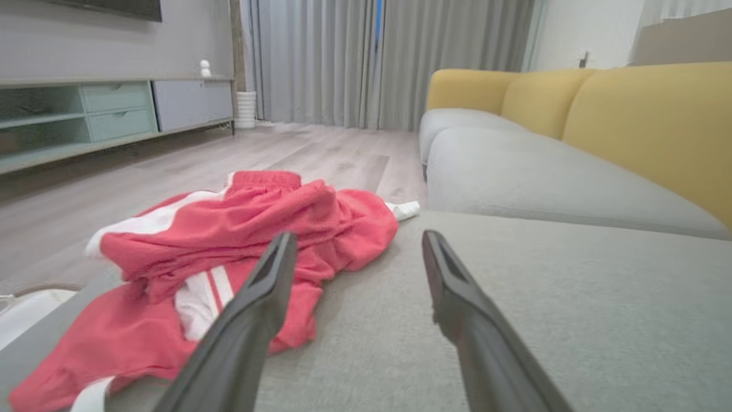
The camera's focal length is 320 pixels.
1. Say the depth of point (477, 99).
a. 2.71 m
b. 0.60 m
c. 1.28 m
a.
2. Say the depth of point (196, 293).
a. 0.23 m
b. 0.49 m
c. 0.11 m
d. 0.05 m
a.
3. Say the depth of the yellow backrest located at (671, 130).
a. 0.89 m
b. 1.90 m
a.
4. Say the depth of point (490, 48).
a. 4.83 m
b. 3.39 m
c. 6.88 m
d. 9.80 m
b.
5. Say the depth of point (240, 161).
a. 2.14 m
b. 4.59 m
a.
